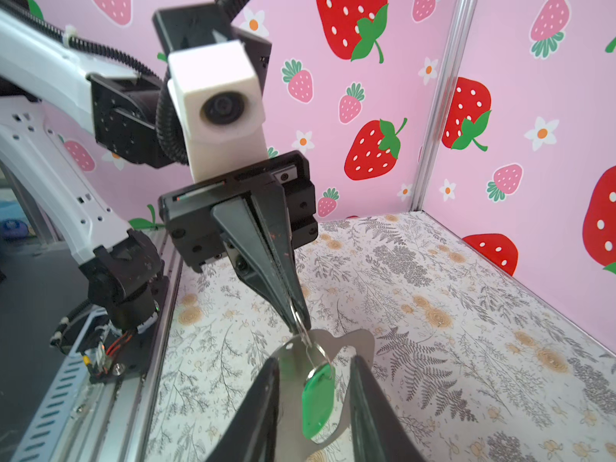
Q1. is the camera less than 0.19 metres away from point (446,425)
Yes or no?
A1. no

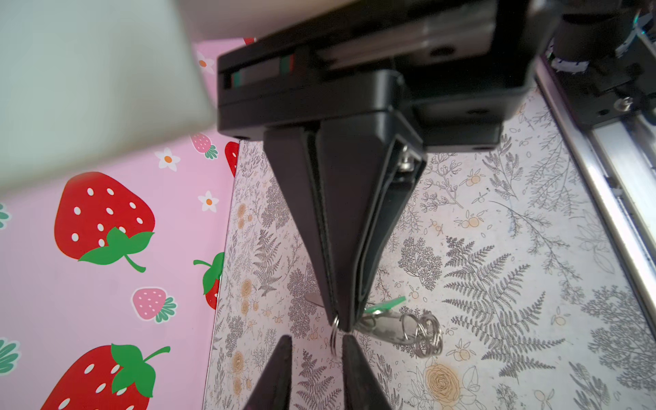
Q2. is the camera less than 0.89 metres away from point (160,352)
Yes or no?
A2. yes

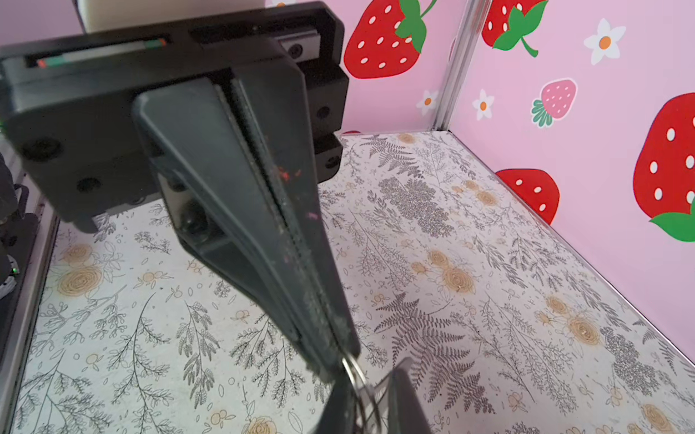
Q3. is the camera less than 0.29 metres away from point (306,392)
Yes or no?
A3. no

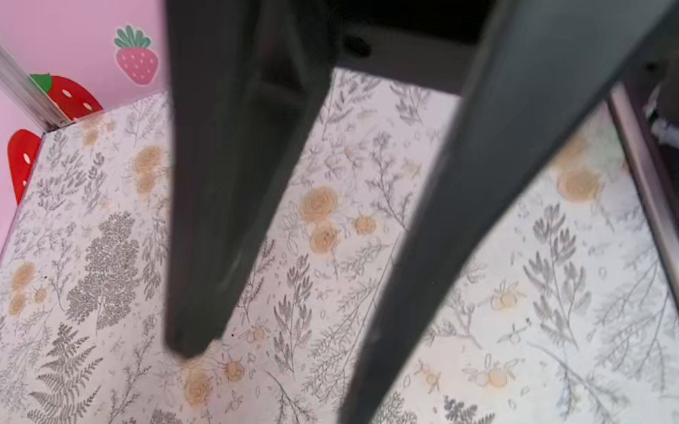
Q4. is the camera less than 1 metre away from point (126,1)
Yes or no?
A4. yes

